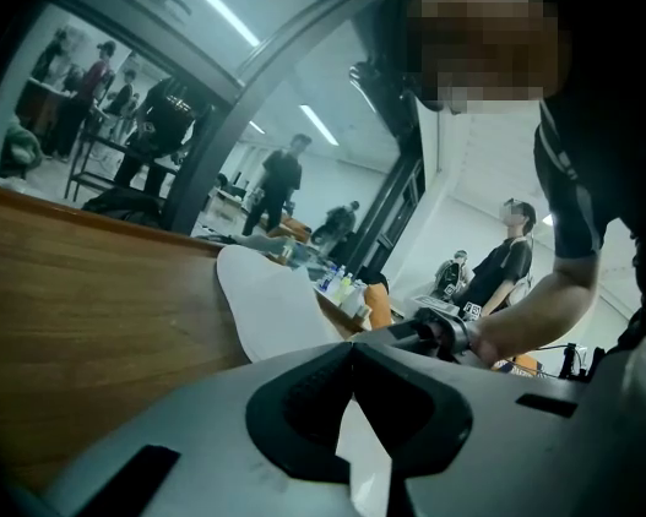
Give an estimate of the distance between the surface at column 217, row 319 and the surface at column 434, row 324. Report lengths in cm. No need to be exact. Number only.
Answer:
25
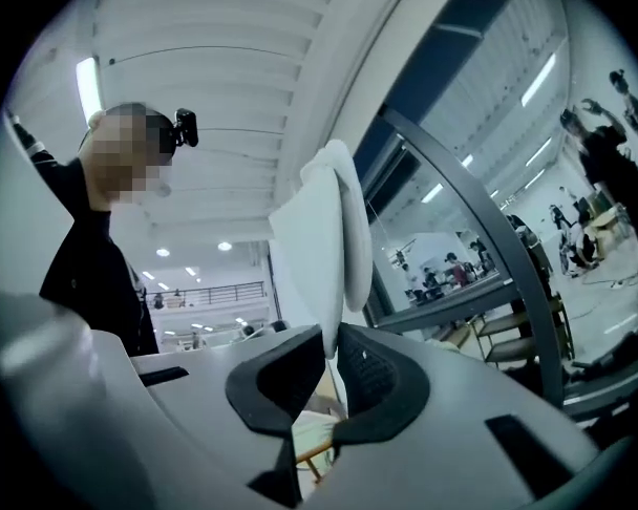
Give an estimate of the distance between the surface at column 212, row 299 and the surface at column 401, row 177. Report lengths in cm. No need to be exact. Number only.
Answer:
694
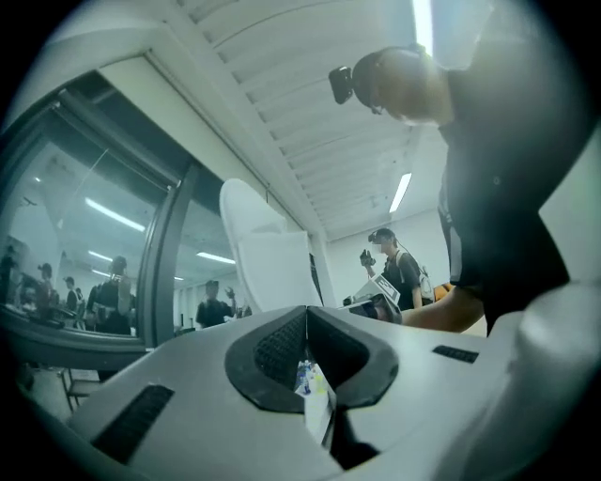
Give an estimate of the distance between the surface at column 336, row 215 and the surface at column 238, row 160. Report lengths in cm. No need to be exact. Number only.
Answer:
246
